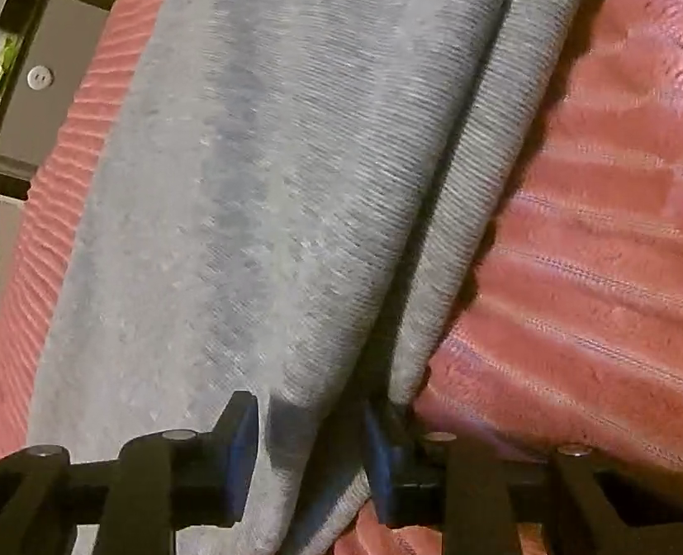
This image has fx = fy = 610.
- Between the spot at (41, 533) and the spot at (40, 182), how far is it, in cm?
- 51.9 cm
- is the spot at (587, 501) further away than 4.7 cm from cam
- Yes
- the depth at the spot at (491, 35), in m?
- 0.139 m
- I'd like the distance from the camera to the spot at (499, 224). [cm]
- 14.4 cm
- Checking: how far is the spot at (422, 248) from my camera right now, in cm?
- 14.9 cm
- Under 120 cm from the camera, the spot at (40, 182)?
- Yes
